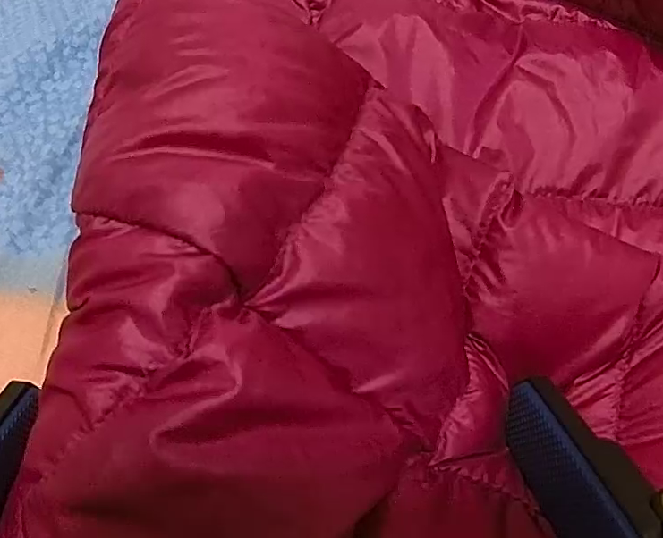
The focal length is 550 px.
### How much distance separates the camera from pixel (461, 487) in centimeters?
8.9 cm, roughly.

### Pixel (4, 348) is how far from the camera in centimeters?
Depth: 12.4 cm.

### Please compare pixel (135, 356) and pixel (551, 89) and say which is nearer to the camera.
That would be pixel (135, 356).

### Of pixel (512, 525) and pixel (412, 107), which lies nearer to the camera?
Pixel (512, 525).

